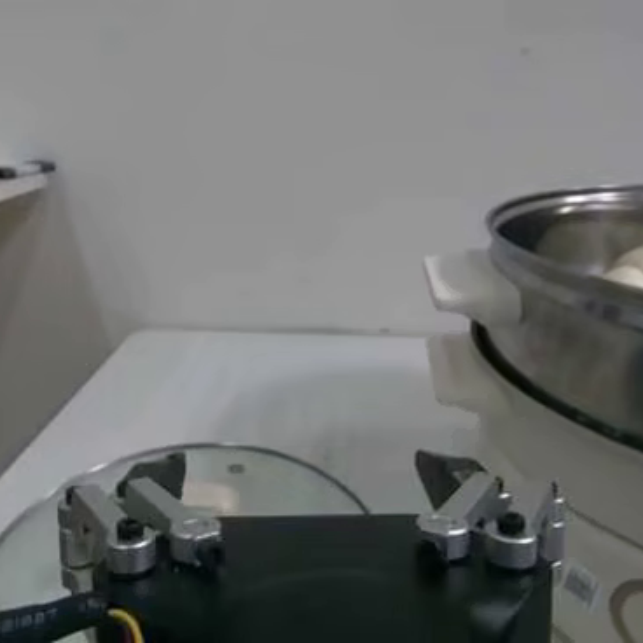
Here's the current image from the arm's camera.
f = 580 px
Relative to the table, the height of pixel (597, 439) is 14.7 centimetres.
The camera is 30.9 centimetres above the table.
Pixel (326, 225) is 13.5 centimetres above the table.
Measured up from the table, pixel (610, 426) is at 15.5 centimetres.
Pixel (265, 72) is 30.6 centimetres above the table.
